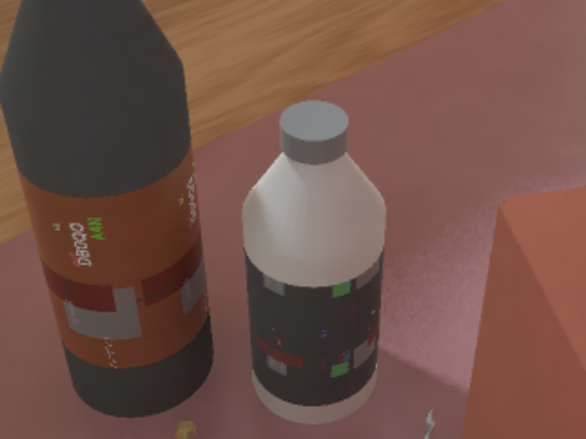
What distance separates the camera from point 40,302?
0.567 m

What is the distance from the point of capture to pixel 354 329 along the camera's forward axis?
0.456 m

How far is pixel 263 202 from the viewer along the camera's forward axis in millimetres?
425

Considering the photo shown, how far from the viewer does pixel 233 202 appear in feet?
2.065

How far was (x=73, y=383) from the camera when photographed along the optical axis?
1.689ft

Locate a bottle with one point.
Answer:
[314,271]
